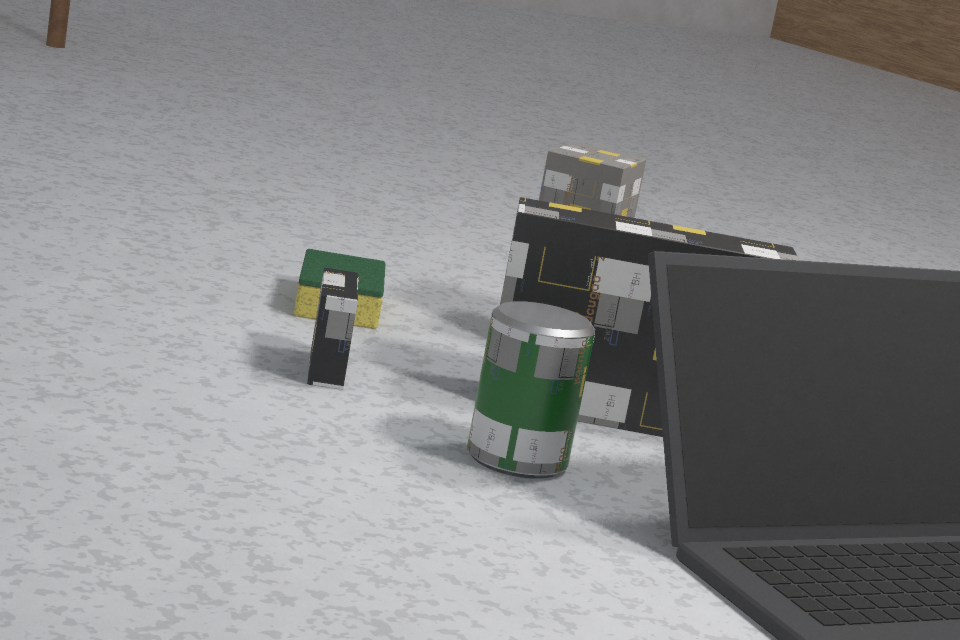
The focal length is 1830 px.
the can at (530,389) ↔ the spot at pixel (865,380) distance: 0.24 meters
Distance (the spot at pixel (892,557), the box at (333,328)): 0.45 meters
farther of the sponge at (366,285) and the can at (530,389): The sponge
the spot at pixel (865,380) depth value: 1.28 meters
depth at the spot at pixel (852,601): 1.14 meters
line length the spot at pixel (327,608) to the sponge at (366,285): 0.59 meters
farther from camera (the spot at pixel (892,557) vs the spot at pixel (836,99)): The spot at pixel (836,99)
